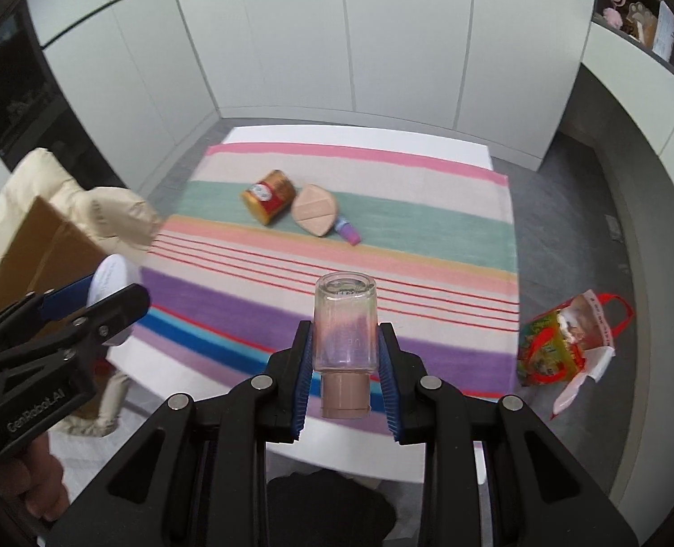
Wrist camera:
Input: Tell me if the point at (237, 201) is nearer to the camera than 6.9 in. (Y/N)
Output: N.
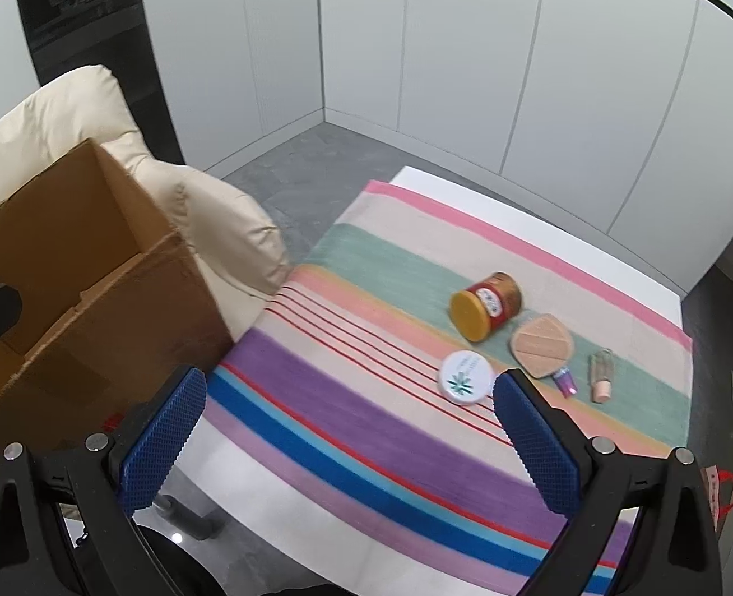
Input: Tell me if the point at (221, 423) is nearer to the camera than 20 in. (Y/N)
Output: Y.
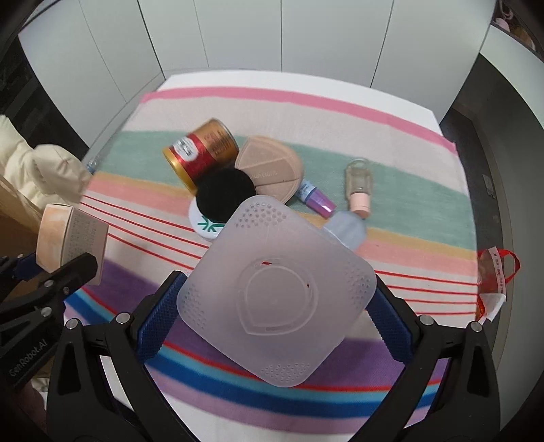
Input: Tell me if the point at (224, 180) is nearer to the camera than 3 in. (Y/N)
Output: N.
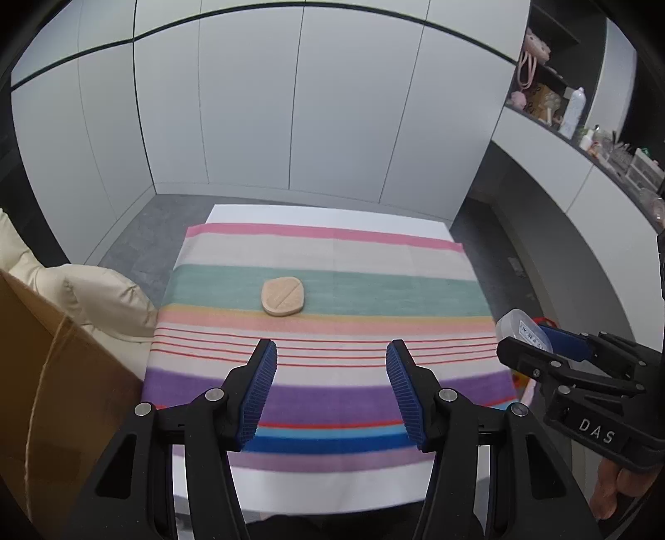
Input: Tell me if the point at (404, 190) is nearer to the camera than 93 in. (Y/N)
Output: Y.
